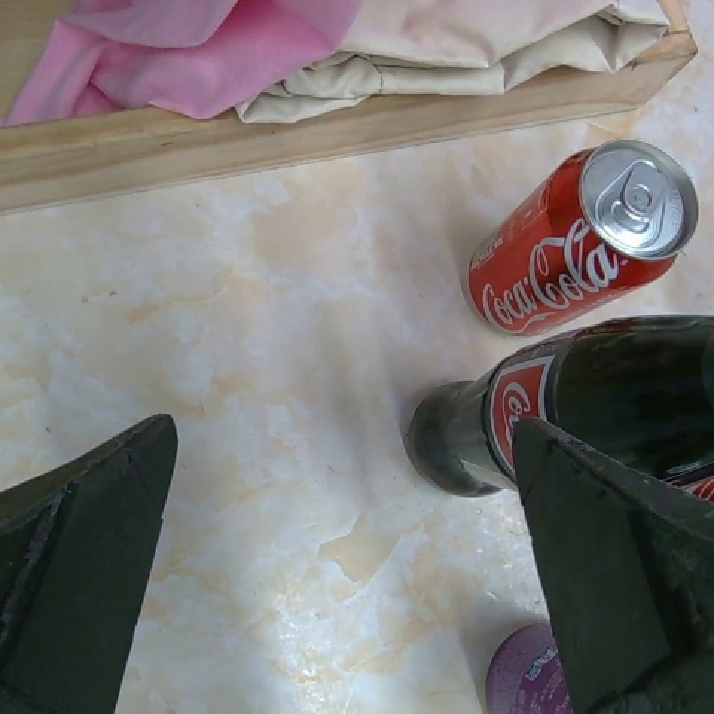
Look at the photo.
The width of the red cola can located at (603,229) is 60 mm.
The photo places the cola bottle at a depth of 141 mm.
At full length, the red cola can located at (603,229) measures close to 118 mm.
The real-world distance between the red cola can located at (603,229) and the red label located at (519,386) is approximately 84 mm.
